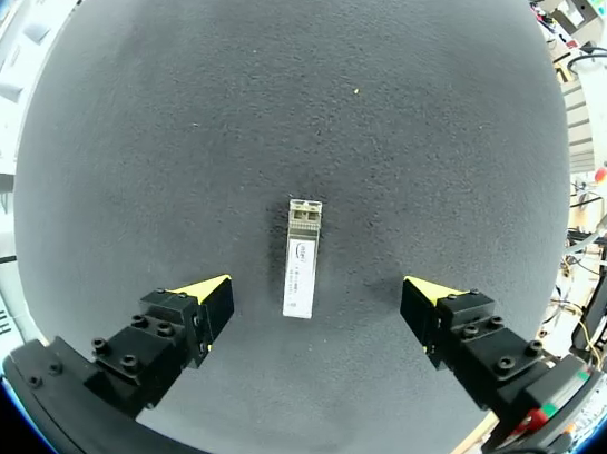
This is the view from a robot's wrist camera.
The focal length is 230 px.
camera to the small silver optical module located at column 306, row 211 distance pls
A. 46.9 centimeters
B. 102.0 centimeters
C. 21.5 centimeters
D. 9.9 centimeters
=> D.
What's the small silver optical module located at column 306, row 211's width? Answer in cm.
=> 1.3 centimeters.
